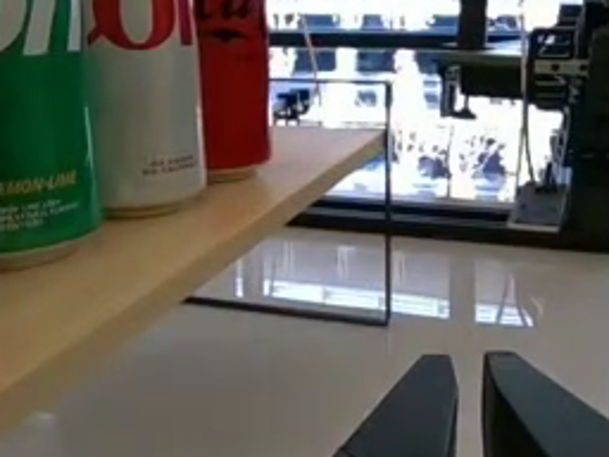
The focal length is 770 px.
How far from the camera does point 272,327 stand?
0.57 meters

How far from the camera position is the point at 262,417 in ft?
1.49

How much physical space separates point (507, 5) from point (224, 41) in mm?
995

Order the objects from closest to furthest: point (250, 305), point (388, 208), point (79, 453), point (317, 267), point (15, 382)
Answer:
point (15, 382)
point (79, 453)
point (250, 305)
point (317, 267)
point (388, 208)

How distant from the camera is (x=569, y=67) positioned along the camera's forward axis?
55.9 cm

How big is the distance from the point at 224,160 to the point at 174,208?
0.179 feet

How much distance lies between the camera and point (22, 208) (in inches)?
10.27

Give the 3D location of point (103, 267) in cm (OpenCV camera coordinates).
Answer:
(-6.8, 1.4, 27.2)

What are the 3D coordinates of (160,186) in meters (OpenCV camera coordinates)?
(-0.057, -0.016, 0.316)

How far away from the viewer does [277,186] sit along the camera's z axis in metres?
0.39

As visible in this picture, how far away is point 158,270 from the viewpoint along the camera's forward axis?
0.886 ft

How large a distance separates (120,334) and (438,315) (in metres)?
0.39

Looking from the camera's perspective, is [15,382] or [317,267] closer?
[15,382]

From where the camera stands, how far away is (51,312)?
234 mm

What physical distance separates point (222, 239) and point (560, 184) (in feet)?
1.98

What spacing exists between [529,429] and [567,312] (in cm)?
53.6

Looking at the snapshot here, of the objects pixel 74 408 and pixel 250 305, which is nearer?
pixel 74 408

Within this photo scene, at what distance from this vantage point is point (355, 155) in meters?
0.46

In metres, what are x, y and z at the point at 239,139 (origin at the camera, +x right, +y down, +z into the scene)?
(-0.031, -0.043, 0.383)

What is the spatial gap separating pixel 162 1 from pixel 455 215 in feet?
1.78

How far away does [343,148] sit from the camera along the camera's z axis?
0.47 m

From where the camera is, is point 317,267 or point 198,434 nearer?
point 198,434

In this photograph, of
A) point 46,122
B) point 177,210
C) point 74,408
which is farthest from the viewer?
point 74,408
